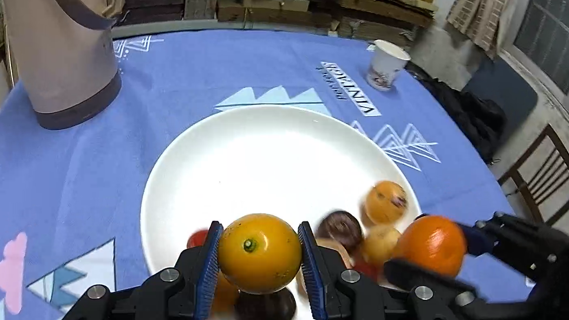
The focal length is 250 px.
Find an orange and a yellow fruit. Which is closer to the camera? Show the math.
Orange: at (258, 254), depth ≈ 9.2 cm
Yellow fruit: at (385, 204), depth ≈ 20.6 cm
Comparison: 9.2 < 20.6
Answer: orange
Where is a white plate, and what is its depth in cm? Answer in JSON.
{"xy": [285, 162], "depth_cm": 27.1}
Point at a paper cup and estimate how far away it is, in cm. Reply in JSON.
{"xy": [389, 59], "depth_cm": 37.9}
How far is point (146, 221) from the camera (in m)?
0.17
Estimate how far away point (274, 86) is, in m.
0.38
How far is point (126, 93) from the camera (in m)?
0.33
